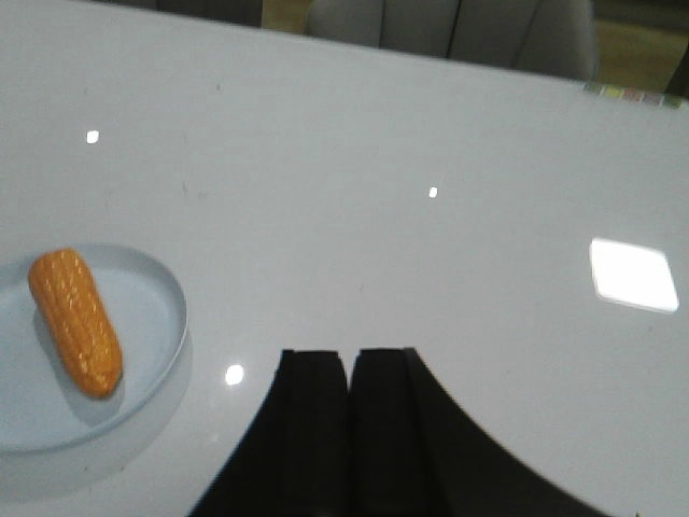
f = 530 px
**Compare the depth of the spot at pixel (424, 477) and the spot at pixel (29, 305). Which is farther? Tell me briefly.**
The spot at pixel (29, 305), it's more distant.

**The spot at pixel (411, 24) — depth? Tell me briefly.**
Depth: 36.5 in.

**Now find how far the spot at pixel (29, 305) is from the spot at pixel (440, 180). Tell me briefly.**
Best guess: 16.6 in.

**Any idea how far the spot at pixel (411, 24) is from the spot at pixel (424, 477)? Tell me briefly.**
Roughly 37.6 in in a straight line.

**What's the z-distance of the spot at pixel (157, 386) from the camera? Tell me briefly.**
It's 15.1 in away.

